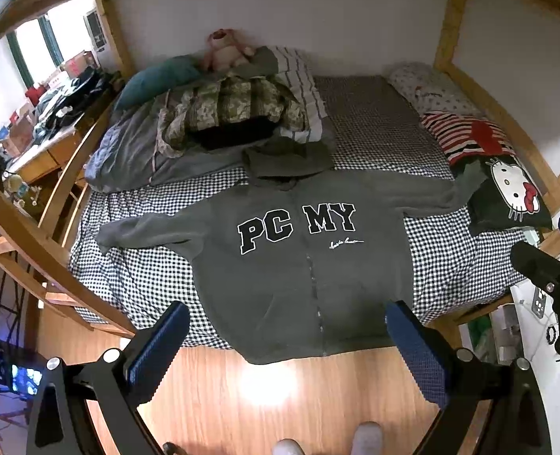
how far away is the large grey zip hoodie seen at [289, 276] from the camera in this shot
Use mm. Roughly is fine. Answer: 645 mm or so.
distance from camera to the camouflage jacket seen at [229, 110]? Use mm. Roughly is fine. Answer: Roughly 727 mm.
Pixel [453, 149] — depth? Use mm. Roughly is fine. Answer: The depth is 804 mm.
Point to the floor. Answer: [261, 409]
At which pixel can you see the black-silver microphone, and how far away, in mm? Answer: There isn't a black-silver microphone in this view.
